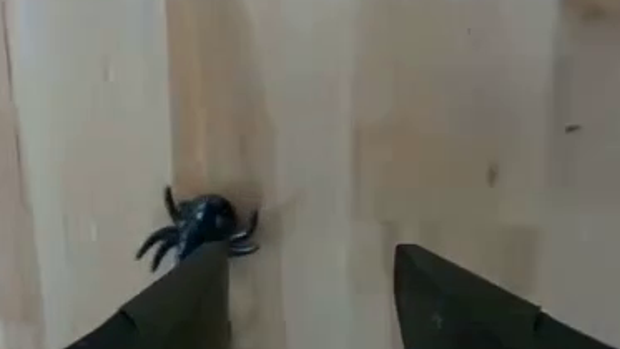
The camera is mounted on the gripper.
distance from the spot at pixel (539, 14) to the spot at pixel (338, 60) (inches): 1.8
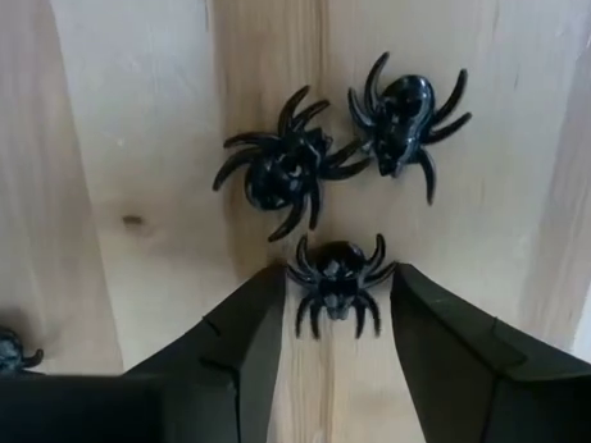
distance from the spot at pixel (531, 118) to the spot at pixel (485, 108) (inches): 0.5
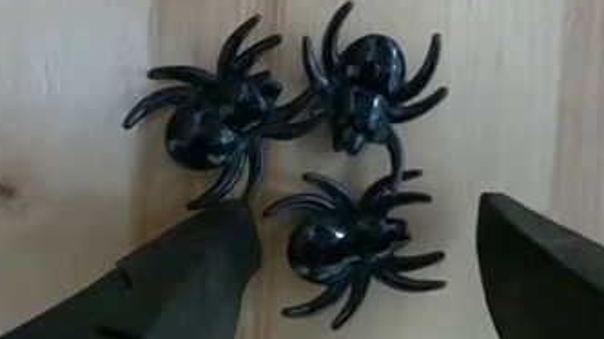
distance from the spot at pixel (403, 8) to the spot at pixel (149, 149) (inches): 2.0
